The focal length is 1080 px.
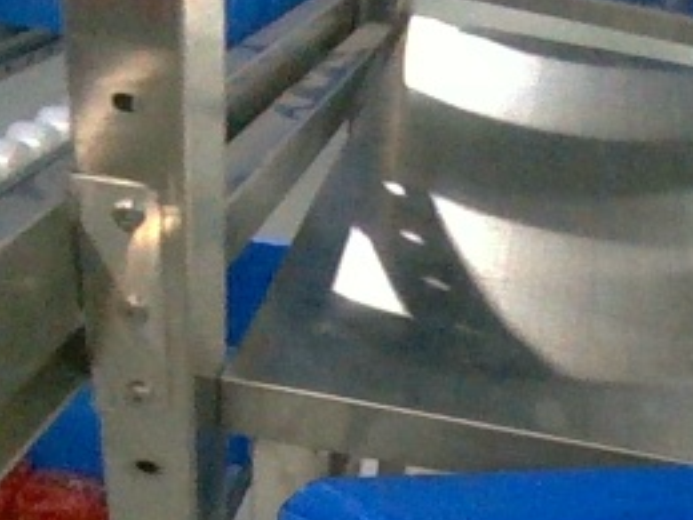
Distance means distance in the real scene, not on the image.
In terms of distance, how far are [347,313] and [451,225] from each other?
0.141 meters

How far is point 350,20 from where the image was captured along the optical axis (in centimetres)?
107.3

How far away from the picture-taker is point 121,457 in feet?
1.834

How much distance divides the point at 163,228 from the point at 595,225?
0.376m

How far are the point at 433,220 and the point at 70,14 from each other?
35.0 cm

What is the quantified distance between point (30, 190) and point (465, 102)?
0.518m

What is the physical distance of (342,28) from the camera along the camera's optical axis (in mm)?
1050

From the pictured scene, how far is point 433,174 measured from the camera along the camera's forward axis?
81.1cm

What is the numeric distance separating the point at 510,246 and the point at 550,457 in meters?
0.207

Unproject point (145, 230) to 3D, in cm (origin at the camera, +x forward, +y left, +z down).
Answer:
(48.8, 8.5, -1.1)

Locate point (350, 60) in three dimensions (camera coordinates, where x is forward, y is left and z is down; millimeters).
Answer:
(944, -6, -166)

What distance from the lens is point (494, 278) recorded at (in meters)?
0.685

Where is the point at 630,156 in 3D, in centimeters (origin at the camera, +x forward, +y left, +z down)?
(87.1, -23.0, -8.5)

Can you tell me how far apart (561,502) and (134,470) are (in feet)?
1.714

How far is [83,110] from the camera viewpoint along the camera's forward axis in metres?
0.466

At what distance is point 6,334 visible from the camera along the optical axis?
0.446 metres

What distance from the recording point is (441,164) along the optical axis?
831 mm

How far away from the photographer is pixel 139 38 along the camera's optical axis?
446mm
